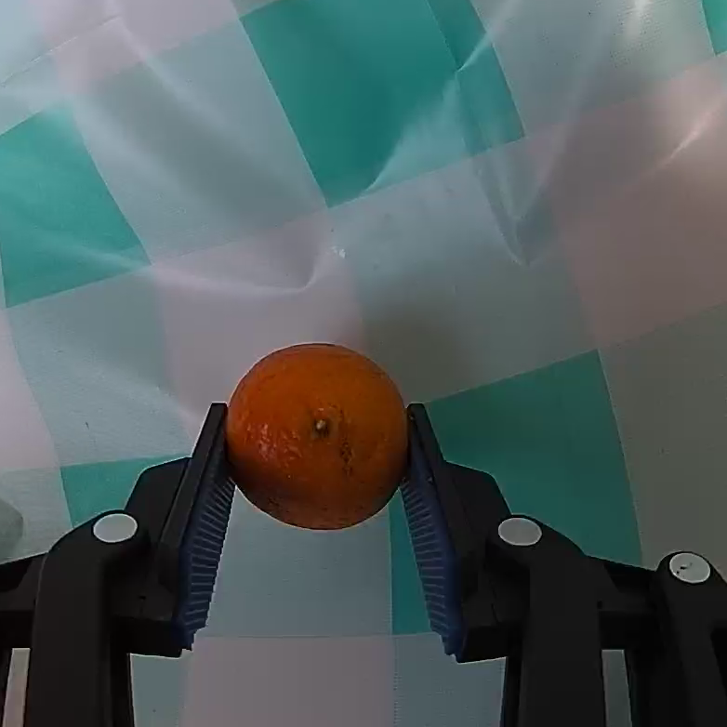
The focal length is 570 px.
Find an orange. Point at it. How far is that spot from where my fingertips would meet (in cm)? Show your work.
Where the fingertips would meet: at (320, 439), depth ≈ 12.9 cm
Orange: at (314, 429), depth ≈ 10.6 cm
Forward = object depth - fingertip depth = 10.6 - 12.9 = -2.3 cm
Right of the fingertips ≈ -0.1 cm
Down from the fingertips ≈ -0.8 cm
Total distance = √(forward² + right² + down²) = √((-2.3)² + (-0.1)² + (-0.8)²) = 2.4 cm
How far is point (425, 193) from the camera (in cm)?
14.4
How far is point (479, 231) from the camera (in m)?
0.139
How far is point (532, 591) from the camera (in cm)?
6.5
